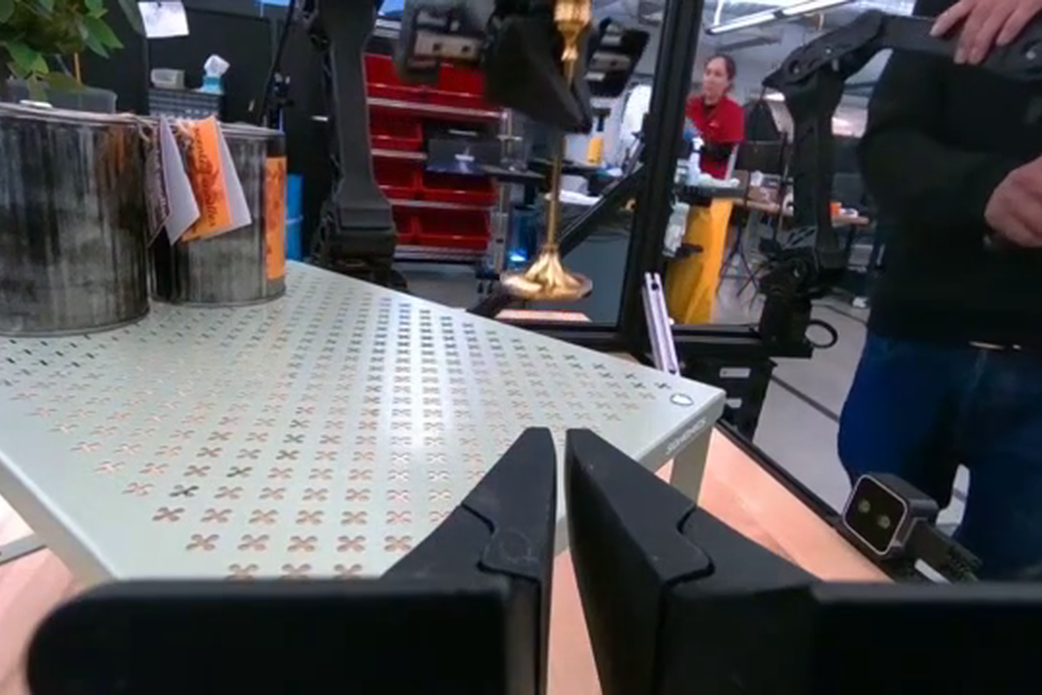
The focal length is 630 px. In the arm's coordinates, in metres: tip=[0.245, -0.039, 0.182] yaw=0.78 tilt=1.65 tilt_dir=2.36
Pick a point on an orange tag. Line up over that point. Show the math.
Orange tag: at (205, 170)
Where the gripper would land: (533, 661)
Error right in the image ≈ -0.157 m
Error up in the image ≈ 0.204 m
Image right, in the arm's axes = (cos(yaw), sin(yaw)) = (cos(0.78), sin(0.78)) = (0.711, 0.703)
Image up, in the arm's axes = (-sin(yaw), cos(yaw)) = (-0.703, 0.711)
Move = error right × image right + error up × image up = -0.157 × (0.711, 0.703) + 0.204 × (-0.703, 0.711) = (-0.255, 0.035) m
Goal = tip + move = (0.245, -0.039) + (-0.255, 0.035) = (-0.010, -0.004) m
Length of the move = √((-0.255)² + 0.035²) = 0.257 m
Lined up before moving (within 0.02 m)? 0.257 ≥ 0.02, so no
